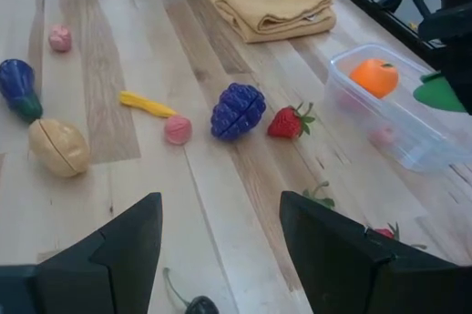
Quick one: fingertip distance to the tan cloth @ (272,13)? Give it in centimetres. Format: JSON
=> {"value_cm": 41.2}
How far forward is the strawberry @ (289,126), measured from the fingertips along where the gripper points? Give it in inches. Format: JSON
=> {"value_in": 8.2}
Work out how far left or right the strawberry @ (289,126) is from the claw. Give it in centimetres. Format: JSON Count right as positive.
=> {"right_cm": 9.0}
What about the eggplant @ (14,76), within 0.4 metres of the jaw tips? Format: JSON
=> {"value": true}
